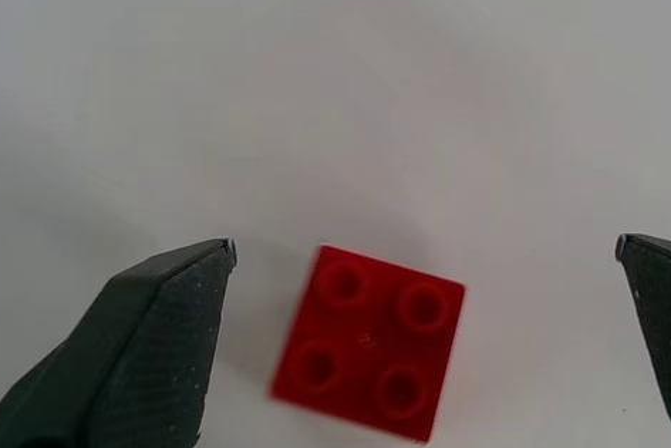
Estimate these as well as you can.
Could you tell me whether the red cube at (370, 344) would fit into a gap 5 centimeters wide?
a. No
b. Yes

b.

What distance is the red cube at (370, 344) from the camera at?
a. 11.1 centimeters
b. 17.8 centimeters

a.

